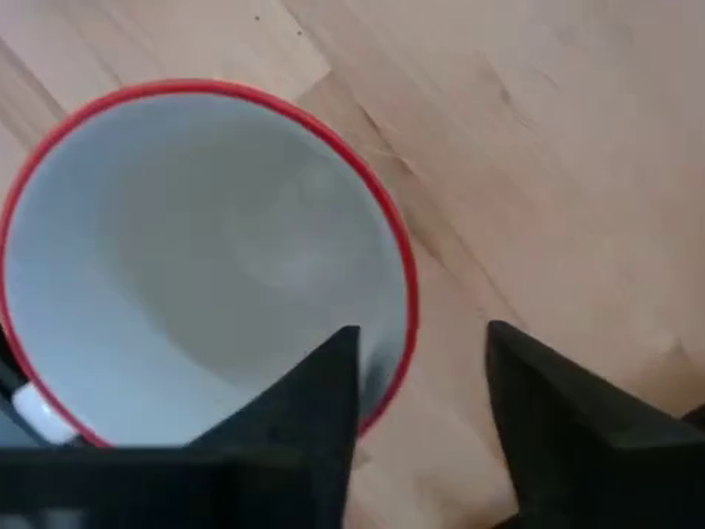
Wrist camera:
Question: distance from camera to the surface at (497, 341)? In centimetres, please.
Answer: 9.2 cm.

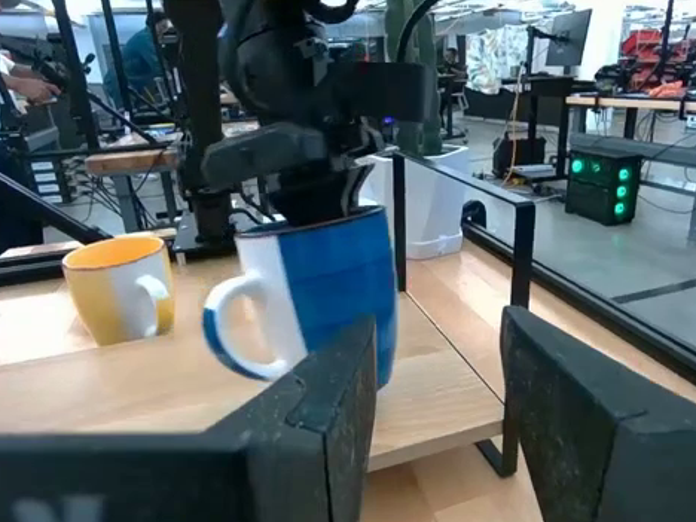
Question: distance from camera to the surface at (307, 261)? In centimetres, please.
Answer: 24.9 cm.

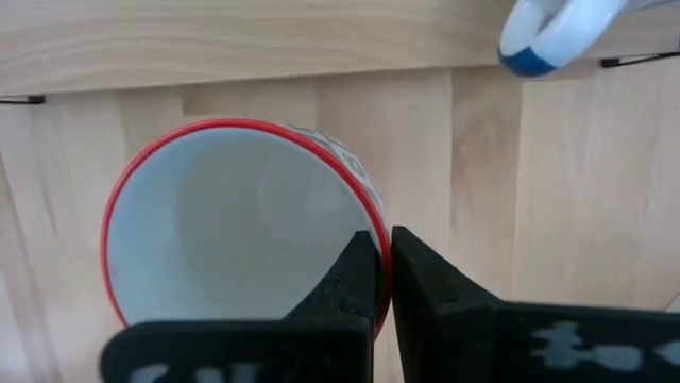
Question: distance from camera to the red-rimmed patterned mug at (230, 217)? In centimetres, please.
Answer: 12.1 cm.

